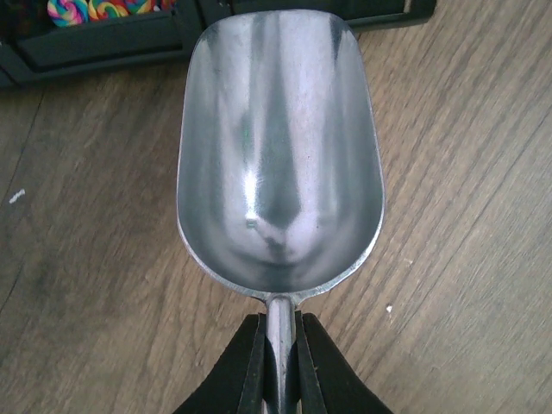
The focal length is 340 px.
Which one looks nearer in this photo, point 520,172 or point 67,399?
point 520,172

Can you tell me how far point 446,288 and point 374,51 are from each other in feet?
0.525

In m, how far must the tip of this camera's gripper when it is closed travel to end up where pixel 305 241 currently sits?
0.027

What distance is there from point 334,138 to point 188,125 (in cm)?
4.5

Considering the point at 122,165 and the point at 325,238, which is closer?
the point at 325,238

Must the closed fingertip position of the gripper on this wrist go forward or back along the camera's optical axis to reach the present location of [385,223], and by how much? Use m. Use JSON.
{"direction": "forward", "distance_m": 0.126}

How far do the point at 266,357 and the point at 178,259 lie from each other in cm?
17.3

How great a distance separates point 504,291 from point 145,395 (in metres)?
0.264

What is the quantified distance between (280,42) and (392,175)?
0.129 metres

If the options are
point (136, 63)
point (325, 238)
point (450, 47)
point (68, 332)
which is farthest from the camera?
point (68, 332)

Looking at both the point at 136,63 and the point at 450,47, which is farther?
the point at 450,47

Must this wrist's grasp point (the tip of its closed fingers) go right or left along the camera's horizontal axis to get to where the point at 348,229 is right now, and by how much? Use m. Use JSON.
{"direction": "right", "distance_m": 0.019}

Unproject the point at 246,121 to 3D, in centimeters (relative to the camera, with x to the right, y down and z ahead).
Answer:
(-1.1, -2.9, 11.1)

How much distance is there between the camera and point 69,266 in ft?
0.802

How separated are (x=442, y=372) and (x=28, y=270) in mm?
305

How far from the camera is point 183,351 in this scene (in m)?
0.244

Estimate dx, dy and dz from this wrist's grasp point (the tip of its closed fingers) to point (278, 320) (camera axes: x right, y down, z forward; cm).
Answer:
(-0.1, -0.9, -1.6)

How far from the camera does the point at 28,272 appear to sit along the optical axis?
0.813 feet

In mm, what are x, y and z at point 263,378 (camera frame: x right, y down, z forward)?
(-3, 36, 72)

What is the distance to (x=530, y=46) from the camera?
202 mm

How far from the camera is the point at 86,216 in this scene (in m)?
0.239

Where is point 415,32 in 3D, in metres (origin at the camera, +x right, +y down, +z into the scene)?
(0.084, -0.110, 0.207)

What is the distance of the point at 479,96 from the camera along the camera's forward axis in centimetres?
20.7

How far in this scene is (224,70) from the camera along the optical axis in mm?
115

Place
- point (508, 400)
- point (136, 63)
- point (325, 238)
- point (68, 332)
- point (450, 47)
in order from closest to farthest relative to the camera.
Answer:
point (325, 238)
point (136, 63)
point (450, 47)
point (508, 400)
point (68, 332)

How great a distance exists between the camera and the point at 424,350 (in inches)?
8.98

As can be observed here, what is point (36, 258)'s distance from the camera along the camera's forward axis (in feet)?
0.807
